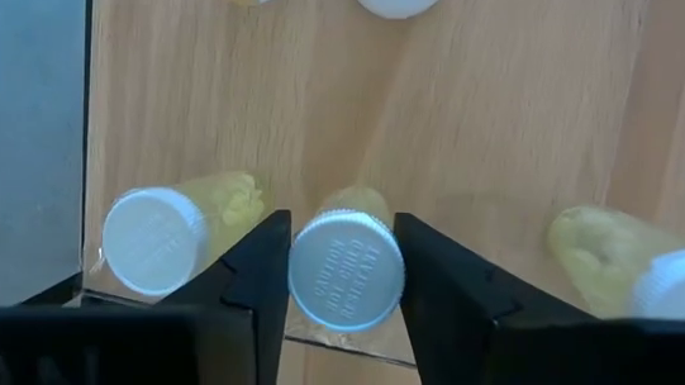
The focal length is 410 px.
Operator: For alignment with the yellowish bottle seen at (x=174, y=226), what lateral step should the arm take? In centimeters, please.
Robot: About 4.3 centimeters to the left.
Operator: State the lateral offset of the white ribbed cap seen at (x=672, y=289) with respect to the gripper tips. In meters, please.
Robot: Close to 0.060 meters to the right.
